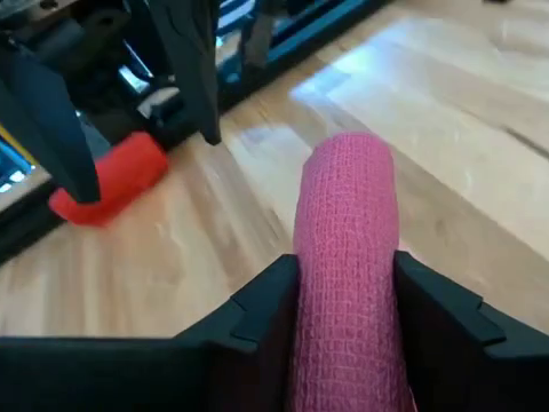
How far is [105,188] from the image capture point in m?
0.363

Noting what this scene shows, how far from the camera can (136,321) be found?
0.275 meters

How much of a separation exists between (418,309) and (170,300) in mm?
226

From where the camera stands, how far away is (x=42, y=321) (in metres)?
0.321

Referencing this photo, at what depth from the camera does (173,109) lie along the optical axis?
425 millimetres

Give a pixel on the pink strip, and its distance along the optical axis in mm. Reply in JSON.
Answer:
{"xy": [344, 269], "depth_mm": 98}

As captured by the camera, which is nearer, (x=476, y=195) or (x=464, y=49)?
(x=476, y=195)

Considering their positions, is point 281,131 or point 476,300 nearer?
point 476,300

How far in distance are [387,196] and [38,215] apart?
0.424m

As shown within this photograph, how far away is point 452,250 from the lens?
20.2 cm

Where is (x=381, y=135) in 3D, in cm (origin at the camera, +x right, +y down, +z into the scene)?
(8.5, -5.6, 28.7)

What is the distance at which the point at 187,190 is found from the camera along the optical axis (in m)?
0.353

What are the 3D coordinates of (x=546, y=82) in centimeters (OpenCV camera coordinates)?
(19.3, -8.7, 24.7)

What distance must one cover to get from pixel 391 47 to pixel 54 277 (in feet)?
1.285

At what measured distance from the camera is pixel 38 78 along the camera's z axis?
0.164 metres

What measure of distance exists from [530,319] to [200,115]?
174 mm

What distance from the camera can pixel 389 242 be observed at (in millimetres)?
108
